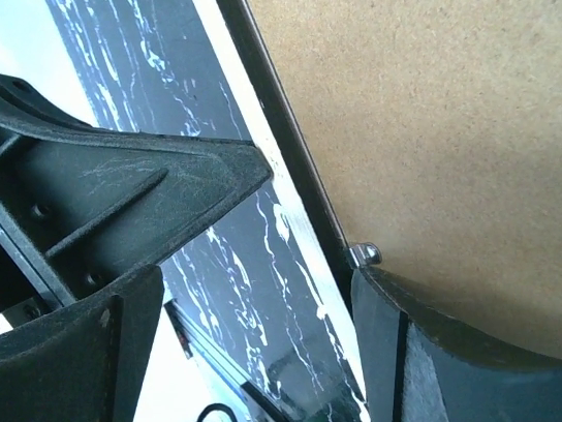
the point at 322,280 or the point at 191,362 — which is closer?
the point at 322,280

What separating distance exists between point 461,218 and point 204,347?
0.468 metres

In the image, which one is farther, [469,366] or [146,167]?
[146,167]

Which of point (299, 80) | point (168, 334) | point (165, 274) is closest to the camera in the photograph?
point (299, 80)

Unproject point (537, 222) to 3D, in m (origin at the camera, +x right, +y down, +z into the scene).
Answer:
(0.054, 0.003, 0.094)

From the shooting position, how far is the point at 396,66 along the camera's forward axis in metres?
0.107

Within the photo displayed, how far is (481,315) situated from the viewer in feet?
0.388

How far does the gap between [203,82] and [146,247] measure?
0.099 m

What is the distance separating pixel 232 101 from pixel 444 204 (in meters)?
0.120

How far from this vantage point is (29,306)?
0.143 meters

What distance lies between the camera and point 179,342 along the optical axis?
622 mm

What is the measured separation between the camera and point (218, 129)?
0.229 metres

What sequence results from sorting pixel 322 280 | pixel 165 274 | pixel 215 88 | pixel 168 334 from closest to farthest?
pixel 322 280
pixel 215 88
pixel 165 274
pixel 168 334

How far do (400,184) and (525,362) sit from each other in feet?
0.210

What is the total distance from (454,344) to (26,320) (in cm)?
12.7

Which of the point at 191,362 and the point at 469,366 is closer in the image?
the point at 469,366

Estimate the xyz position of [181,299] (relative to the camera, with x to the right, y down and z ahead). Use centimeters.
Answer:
(-11.6, 10.3, 51.6)

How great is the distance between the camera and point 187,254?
39.8cm

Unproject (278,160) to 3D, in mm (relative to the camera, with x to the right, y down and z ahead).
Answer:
(-1, -17, 152)

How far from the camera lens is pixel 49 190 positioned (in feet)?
0.516

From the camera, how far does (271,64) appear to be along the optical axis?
0.147 metres

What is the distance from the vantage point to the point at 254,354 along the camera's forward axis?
0.354 meters

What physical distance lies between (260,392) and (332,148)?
316 mm
